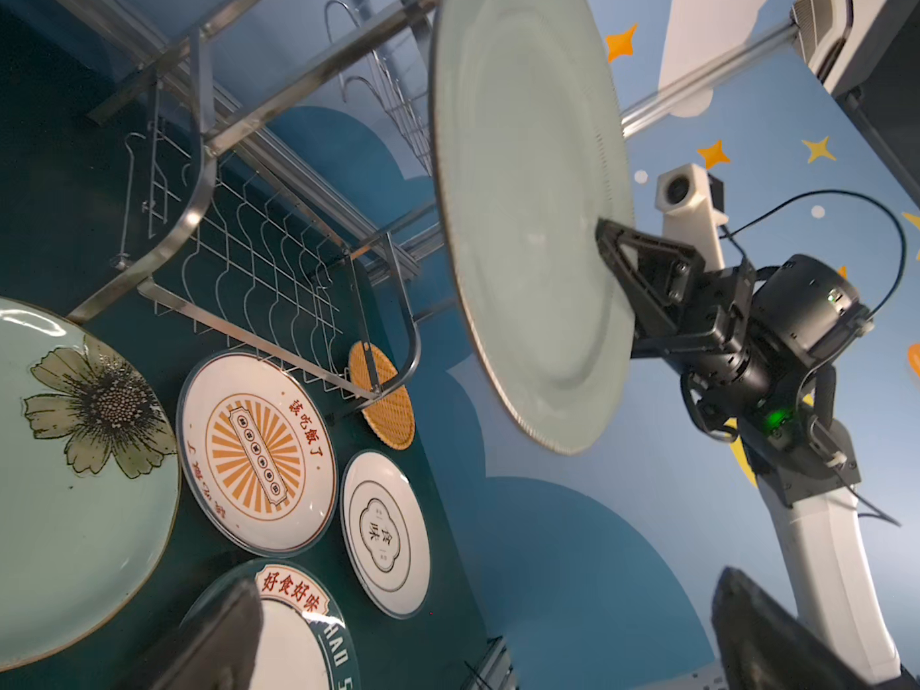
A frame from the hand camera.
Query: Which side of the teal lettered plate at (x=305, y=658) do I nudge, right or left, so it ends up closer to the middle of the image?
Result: Left
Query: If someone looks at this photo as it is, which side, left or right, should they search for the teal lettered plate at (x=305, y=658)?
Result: Left
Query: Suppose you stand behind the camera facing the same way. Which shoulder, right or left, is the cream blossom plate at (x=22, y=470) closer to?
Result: Left
